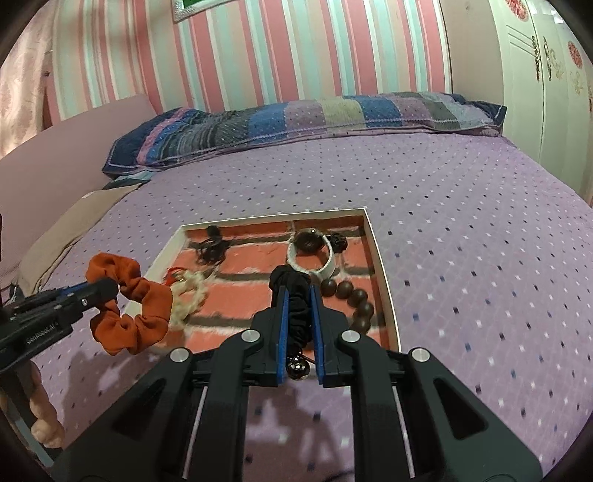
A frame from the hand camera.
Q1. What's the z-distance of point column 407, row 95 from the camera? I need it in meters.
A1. approximately 0.944 m

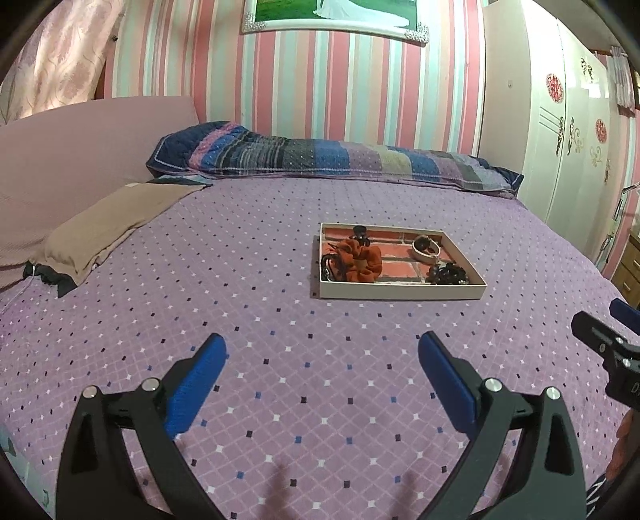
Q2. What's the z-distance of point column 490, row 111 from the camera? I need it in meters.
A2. approximately 1.294 m

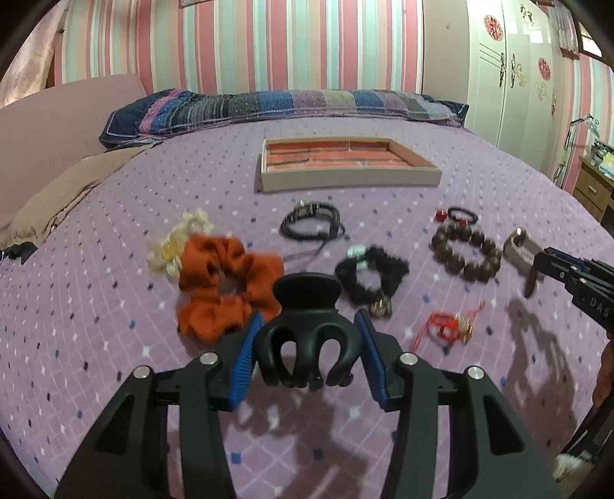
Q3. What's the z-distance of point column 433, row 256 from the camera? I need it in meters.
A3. approximately 0.237 m

